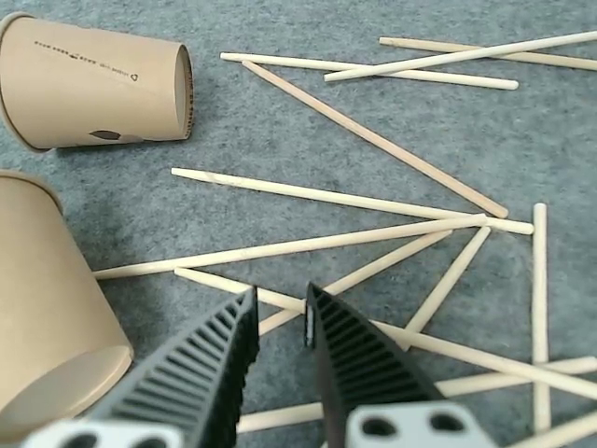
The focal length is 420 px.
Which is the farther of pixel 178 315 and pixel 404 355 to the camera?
pixel 178 315

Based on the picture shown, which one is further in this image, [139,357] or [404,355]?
[139,357]

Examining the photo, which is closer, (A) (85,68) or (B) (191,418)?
(B) (191,418)

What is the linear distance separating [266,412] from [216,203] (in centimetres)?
10.3

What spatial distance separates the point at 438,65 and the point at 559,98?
0.227 feet

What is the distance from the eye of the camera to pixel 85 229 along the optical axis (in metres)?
0.22

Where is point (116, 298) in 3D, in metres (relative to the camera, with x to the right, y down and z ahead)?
(-0.081, 0.037, 0.199)

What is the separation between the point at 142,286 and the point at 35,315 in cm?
6.1

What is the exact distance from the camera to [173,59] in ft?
0.69

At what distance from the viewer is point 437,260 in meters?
0.19

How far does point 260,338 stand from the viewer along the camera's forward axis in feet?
0.61

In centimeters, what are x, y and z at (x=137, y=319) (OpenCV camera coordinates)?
(-6.9, 4.6, 19.5)

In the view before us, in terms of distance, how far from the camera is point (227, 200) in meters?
0.22

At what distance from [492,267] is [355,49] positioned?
15.7 centimetres

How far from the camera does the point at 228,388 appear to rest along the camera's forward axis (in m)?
0.10

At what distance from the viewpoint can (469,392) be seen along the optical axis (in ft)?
0.53

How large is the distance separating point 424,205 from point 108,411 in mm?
174

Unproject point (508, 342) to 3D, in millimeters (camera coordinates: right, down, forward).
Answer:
(91, 51, 177)

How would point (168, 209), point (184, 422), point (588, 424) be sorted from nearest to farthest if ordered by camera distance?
point (184, 422) → point (588, 424) → point (168, 209)

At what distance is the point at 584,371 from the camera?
0.17 meters

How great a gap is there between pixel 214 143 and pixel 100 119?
0.06m

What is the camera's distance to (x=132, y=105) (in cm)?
21.1

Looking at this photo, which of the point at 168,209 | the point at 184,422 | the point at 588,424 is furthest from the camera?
the point at 168,209
